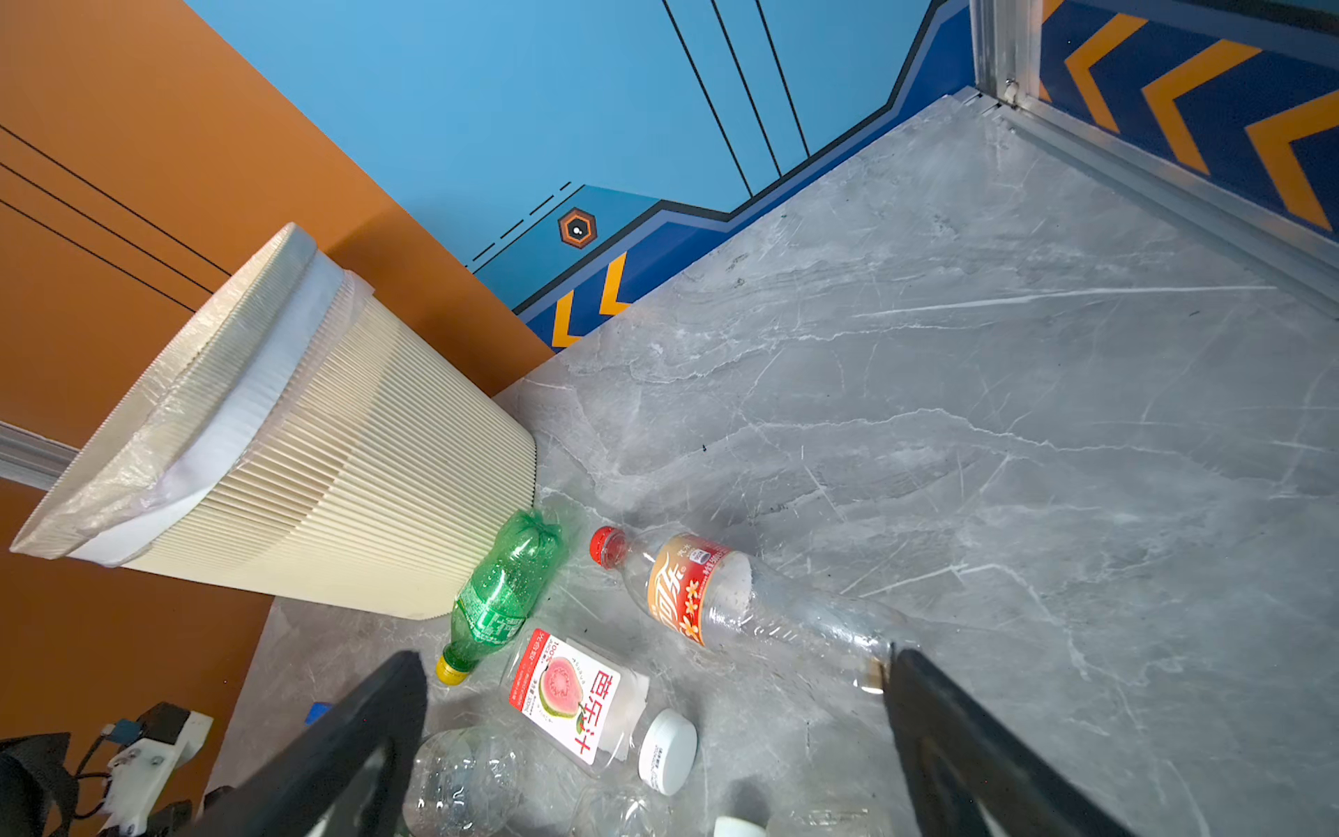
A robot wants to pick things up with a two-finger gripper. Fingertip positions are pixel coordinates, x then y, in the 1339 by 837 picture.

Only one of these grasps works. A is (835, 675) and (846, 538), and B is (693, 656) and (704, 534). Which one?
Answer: B

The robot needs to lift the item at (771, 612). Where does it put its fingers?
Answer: [[693, 663], [730, 534]]

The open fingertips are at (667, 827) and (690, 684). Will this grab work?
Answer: Yes

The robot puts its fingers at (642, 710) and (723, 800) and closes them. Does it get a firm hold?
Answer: No

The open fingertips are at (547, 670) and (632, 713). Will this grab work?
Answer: No

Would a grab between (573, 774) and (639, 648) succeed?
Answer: Yes

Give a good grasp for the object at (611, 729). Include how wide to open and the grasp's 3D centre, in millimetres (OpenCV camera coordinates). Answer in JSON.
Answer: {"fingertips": [[564, 759], [616, 636]], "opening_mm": 83, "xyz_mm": [-47, 203, 352]}

